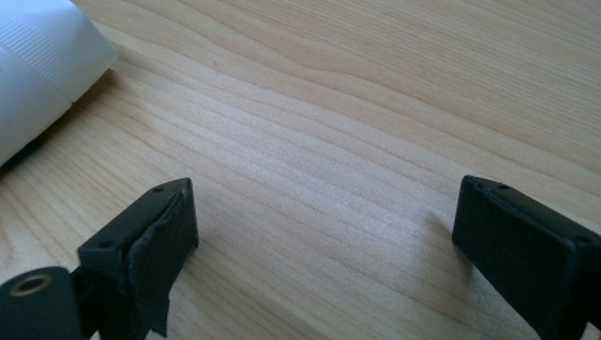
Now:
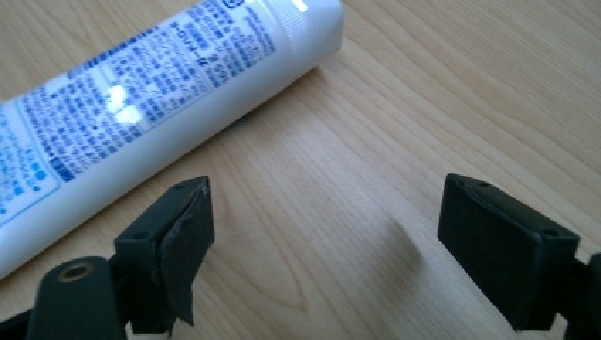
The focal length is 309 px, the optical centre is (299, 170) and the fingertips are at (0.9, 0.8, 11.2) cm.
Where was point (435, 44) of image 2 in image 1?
[245, 24]
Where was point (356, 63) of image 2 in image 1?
[161, 63]
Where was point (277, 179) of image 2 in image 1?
[71, 204]
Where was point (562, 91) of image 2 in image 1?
[377, 33]
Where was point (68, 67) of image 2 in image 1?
out of view
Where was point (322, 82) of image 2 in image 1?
[122, 91]
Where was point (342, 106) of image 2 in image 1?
[145, 110]
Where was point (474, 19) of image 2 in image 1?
out of view
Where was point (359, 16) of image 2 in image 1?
[163, 18]
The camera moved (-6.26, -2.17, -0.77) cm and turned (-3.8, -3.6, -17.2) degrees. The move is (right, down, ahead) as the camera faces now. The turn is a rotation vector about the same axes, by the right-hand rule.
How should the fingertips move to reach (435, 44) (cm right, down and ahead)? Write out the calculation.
In image 1: (245, 24)
Lens distortion: small
With the camera's turn undone = (245, 24) rotated by (3.8, 3.6, 17.2) degrees = (313, -8)
Shift in x = 313 − 435 = -122 px
Pixels from centre = 313 − 299 = 14 px
Depth = (focal length × move right − pixels from centre × move ahead) ÷ shift = (309 × (-6.26) − 14 × (-0.77)) ÷ (-122) = (-1934.34 − (-10.78)) ÷ (-122) = -1923.56 ÷ (-122) = 15.8 cm
Right of the camera = (x − centre x) × depth ÷ focal length = (435 − 299) × 15.8 ÷ 309 = 7.0 cm
Down from the camera = (y − centre y) × depth ÷ focal length = (44 − 170) × 15.8 ÷ 309 = -6.4 cm
From the fingertips = (right, down, depth) − fingertips = (7.0, -6.4, 15.8) − (0.9, 0.8, 11.2) = (6.1, -7.2, 4.6) cm
Between the fingers? no
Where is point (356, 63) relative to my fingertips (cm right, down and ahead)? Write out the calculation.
In image 1: (161, 63)
Lens distortion: small
With the camera's turn undone = (161, 63) rotated by (3.8, 3.6, 17.2) degrees = (220, 9)
Shift in x = 220 − 356 = -136 px
Pixels from centre = 220 − 299 = -79 px
Depth = (focal length × move right − pixels from centre × move ahead) ÷ shift = (309 × (-6.26) − (-79) × (-0.77)) ÷ (-136) = (-1934.34 − 60.83) ÷ (-136) = -1995.17 ÷ (-136) = 14.7 cm
Right of the camera = (x − centre x) × depth ÷ focal length = (356 − 299) × 14.7 ÷ 309 = 2.7 cm
Down from the camera = (y − centre y) × depth ÷ focal length = (63 − 170) × 14.7 ÷ 309 = -5.1 cm
From the fingertips = (right, down, depth) − fingertips = (2.7, -5.1, 14.7) − (0.9, 0.8, 11.2) = (1.8, -5.9, 3.5) cm
Between the fingers? no
